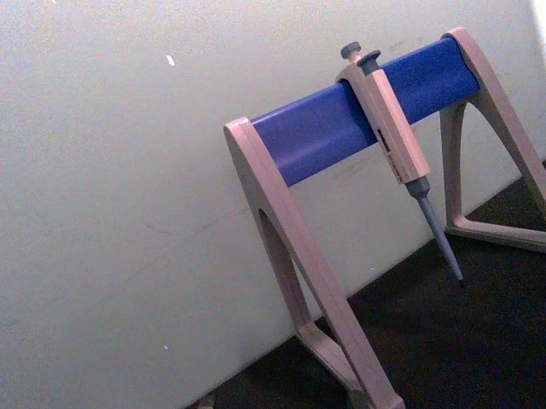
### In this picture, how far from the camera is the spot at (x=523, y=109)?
About 22.9 inches.

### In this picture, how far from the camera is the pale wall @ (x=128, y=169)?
About 14.7 inches.

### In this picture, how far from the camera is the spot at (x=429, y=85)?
About 13.3 inches.

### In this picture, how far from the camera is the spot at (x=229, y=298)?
About 16.9 inches.

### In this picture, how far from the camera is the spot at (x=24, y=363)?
About 14.4 inches.

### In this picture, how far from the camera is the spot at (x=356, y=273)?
About 18.8 inches.

